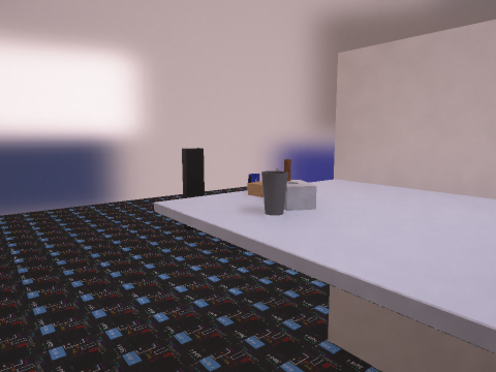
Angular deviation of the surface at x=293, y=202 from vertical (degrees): 0
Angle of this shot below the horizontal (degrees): 9
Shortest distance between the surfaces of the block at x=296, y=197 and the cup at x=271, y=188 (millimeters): 17
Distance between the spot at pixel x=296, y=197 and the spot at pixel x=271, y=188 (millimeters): 102
